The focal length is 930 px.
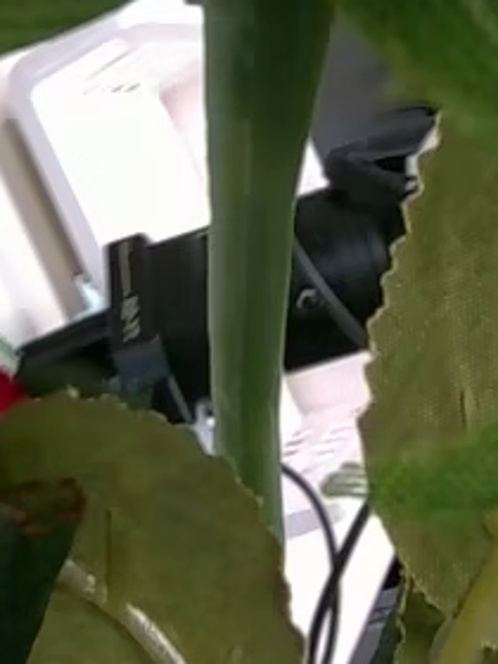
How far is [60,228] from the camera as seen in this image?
2.091ft

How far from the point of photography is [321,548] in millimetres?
818

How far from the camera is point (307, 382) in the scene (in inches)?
33.92

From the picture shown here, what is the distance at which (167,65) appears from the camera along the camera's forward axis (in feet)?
2.384

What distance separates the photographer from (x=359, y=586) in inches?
34.21

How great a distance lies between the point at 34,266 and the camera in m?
0.599

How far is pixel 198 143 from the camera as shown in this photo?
0.848m

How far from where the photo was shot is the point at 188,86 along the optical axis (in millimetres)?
817
